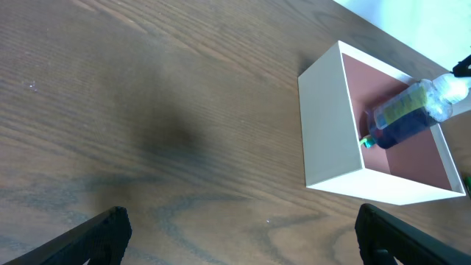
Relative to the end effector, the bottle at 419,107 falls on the right.
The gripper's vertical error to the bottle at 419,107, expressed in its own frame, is 1.9 inches down.
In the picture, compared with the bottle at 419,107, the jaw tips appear lower.
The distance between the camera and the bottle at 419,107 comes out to 13.7 inches.
